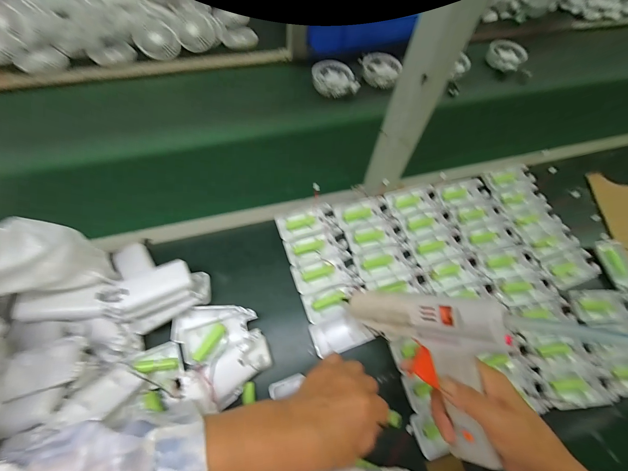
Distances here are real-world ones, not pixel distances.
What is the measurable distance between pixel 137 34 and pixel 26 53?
9.75 inches

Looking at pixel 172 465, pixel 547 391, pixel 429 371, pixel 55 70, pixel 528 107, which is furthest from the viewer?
pixel 55 70

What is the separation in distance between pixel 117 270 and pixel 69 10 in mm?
649

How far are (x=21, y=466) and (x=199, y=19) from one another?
31.61 inches

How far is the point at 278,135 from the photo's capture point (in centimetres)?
66.4

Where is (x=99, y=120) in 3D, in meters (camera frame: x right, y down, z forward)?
(-0.477, -0.256, 0.598)

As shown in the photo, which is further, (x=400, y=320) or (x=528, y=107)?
(x=528, y=107)

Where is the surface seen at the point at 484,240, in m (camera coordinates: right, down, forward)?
(0.282, 0.008, 0.446)

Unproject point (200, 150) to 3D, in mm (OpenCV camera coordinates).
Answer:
(-248, -187, 591)

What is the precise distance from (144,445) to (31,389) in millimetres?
187

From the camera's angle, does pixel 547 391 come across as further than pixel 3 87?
No

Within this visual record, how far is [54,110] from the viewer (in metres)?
0.562

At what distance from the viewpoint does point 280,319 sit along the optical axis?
0.391 metres

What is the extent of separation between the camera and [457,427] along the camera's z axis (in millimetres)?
279

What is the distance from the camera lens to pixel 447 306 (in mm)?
275

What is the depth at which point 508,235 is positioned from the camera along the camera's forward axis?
1.489 ft

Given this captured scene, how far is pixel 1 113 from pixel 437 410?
2.954ft

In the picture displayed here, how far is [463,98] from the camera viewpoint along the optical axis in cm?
61.0

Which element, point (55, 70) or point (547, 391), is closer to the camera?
point (547, 391)

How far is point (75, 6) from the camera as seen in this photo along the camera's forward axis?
0.600m

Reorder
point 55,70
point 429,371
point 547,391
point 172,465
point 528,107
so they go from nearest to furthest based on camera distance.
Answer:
point 172,465
point 429,371
point 547,391
point 528,107
point 55,70

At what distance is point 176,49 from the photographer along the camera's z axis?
63.4 cm
